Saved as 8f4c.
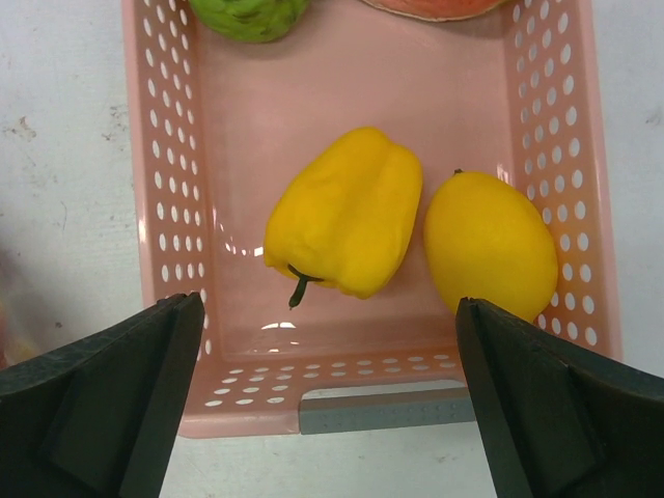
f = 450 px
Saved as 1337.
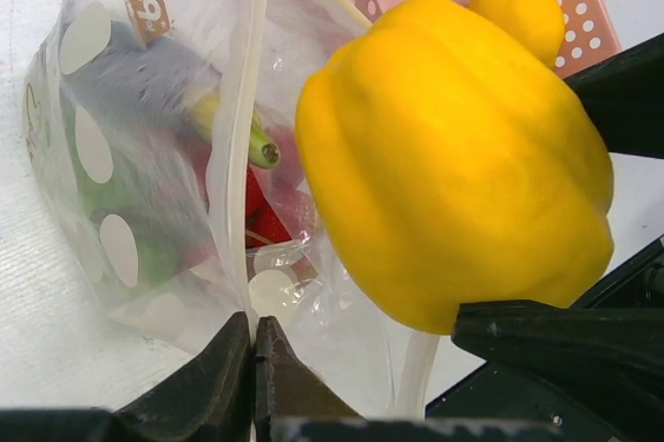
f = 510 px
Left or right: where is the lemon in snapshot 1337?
right
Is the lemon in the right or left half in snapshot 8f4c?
right
